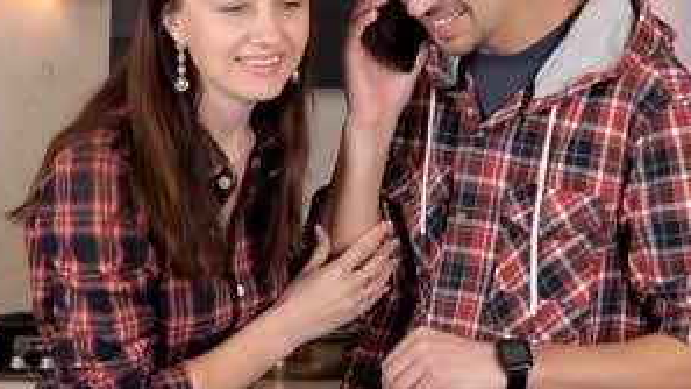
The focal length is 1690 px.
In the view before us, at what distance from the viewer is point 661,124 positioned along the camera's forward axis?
65.9 inches

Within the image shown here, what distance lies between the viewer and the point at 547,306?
1728 millimetres

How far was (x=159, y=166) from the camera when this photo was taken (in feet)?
5.78

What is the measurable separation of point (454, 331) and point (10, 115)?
94.2 inches

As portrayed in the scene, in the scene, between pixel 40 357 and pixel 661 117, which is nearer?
pixel 661 117

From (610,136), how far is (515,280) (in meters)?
0.18

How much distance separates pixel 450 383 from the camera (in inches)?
63.4

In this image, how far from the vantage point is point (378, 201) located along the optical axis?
1.88 metres

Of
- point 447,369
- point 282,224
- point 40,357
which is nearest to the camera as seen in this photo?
point 447,369

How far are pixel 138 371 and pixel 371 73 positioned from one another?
42cm

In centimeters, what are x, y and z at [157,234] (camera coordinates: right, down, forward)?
(-20, 4, 177)

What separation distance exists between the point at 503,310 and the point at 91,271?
42cm

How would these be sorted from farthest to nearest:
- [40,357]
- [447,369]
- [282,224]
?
[40,357], [282,224], [447,369]

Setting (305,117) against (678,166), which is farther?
(305,117)

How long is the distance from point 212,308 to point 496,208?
325 mm

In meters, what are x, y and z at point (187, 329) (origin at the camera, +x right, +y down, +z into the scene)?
(-0.17, 0.15, 1.82)

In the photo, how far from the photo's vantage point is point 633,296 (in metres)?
1.73

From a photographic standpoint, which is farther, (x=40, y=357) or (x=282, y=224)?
(x=40, y=357)

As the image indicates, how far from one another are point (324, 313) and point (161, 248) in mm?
184

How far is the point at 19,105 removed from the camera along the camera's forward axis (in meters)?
3.96

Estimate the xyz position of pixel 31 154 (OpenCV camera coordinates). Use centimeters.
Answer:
(-74, -9, 397)

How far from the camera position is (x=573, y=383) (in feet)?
5.33

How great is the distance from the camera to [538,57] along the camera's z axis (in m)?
1.79
